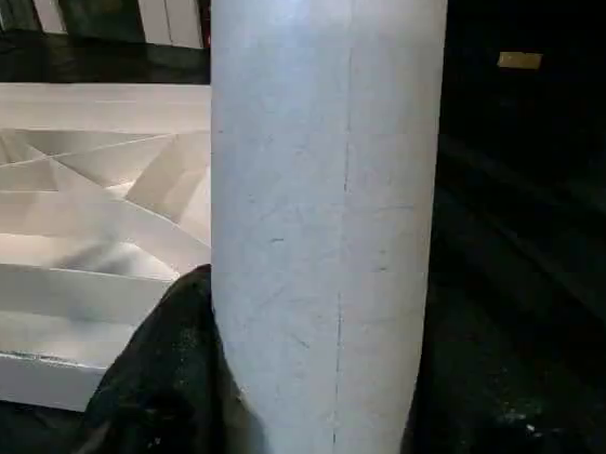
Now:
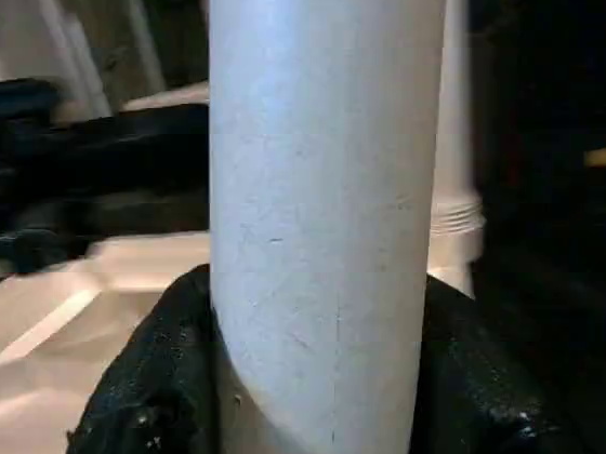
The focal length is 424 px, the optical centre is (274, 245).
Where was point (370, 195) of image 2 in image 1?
moved
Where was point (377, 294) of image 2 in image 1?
moved
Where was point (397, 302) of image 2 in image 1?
on the gripper
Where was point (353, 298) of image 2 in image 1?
moved
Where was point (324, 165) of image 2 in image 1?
moved
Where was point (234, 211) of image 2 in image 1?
moved
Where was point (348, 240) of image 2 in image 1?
moved
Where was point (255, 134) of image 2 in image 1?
moved
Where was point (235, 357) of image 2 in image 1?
moved
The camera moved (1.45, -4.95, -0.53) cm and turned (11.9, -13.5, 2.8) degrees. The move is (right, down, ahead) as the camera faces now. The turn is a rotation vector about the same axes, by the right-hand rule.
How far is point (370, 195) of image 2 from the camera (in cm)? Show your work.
In image 1: it moved, so can't triangulate
Depth by eye: about 6.2 cm
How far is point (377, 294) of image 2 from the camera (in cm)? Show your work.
In image 1: it moved, so can't triangulate
Depth by eye: about 6.6 cm
